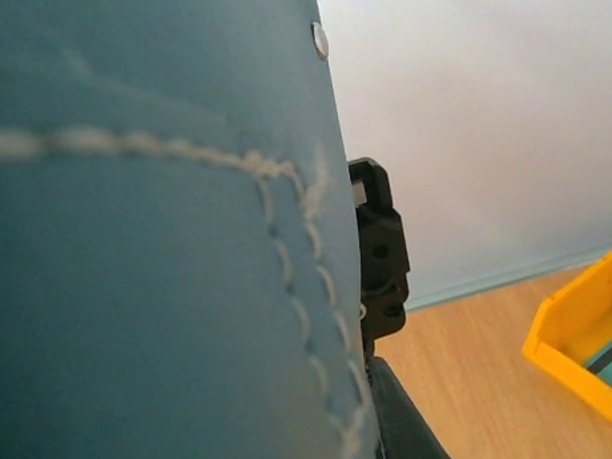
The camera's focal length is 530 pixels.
Along the viewing direction, how far away is the point at (516, 457)?
1: 885 millimeters 2: 333 millimeters 3: 543 millimeters 4: 1444 millimeters
3
depth of the point at (516, 196)
1: 730 millimeters 2: 359 millimeters 3: 177 millimeters
1
Taking 1000 millimeters as the threshold, is the point at (363, 53) beyond it from the camera?
1: Yes 2: No
2
